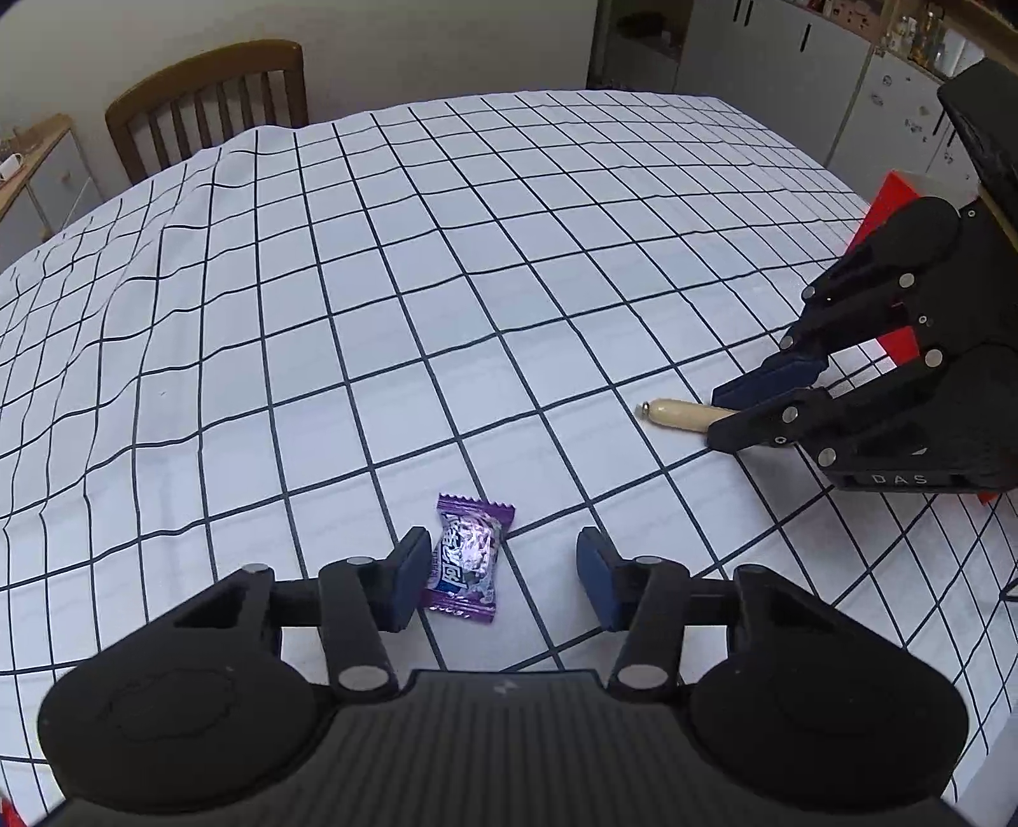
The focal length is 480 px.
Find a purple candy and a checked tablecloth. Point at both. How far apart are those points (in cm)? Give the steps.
Purple candy: pixel (465, 557), depth ≈ 15.8 cm
Checked tablecloth: pixel (446, 287), depth ≈ 24.0 cm
Offset across the image ≈ 11.8 cm
Depth offset = 24.0 − 15.8 = 8.2 cm
Distance = √(offset across the image² + depth offset²) = √(11.8² + 8.2²) = 14.4 cm
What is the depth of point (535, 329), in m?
0.227
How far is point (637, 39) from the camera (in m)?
1.930
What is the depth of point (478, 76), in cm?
90.8
